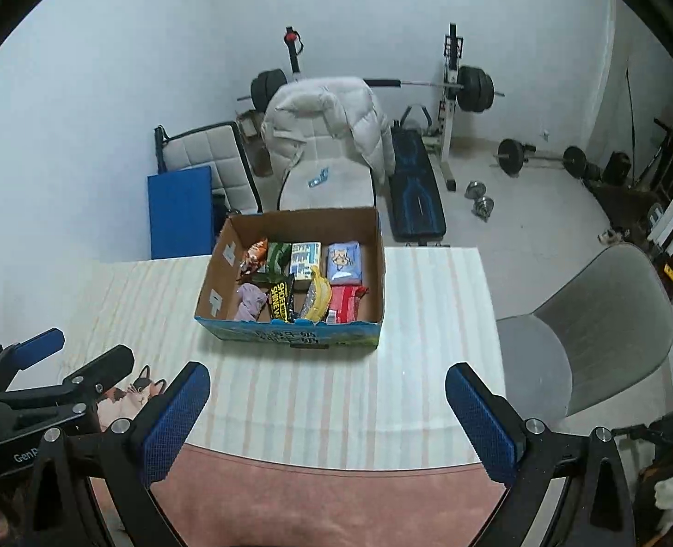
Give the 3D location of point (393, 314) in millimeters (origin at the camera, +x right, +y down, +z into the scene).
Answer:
(100, 72, 492)

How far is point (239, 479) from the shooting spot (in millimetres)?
345

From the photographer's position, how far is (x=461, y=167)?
5.699 feet

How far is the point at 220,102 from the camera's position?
1291 millimetres

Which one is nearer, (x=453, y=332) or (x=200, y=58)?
(x=453, y=332)

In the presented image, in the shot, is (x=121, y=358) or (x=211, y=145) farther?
(x=211, y=145)

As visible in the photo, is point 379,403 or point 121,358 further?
point 379,403

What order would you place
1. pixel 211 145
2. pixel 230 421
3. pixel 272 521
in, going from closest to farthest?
pixel 272 521 < pixel 230 421 < pixel 211 145

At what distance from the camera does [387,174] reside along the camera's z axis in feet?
4.57

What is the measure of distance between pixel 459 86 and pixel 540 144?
1.07 metres

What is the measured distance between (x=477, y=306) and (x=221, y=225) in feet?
3.10

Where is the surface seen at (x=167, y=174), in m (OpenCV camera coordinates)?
(-0.637, -0.380, 0.887)

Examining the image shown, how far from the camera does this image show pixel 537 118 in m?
1.49

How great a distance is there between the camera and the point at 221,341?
1.621 ft

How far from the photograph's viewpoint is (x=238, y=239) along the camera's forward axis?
1.894 ft

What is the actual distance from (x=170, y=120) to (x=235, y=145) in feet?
1.27

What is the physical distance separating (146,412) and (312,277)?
1.413 ft

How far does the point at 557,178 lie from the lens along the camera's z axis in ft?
5.45

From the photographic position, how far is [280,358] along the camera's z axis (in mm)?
466

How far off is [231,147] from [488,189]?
1.54 meters

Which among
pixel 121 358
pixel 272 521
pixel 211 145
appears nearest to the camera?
pixel 121 358

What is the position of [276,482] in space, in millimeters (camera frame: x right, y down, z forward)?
(-92, 321, 343)

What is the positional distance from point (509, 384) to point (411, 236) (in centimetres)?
88.6
